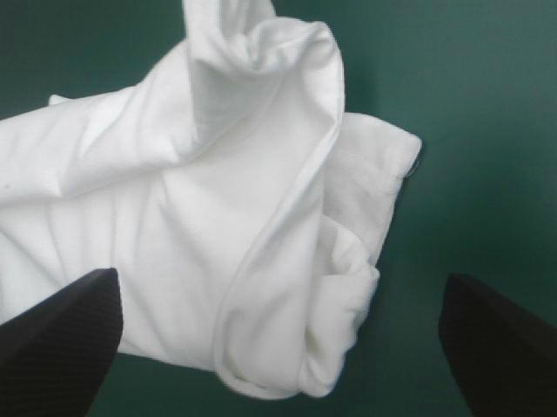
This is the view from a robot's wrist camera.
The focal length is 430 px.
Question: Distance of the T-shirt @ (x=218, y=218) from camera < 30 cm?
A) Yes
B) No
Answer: A) Yes

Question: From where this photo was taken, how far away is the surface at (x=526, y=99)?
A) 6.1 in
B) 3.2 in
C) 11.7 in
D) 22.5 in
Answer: A) 6.1 in

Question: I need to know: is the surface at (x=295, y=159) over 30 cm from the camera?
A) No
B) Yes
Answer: A) No

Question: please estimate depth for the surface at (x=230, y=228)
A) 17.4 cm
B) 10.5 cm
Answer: A) 17.4 cm

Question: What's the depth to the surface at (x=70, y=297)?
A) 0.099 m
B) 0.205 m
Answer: A) 0.099 m

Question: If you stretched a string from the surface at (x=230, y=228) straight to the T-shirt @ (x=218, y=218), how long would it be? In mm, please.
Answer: 7 mm

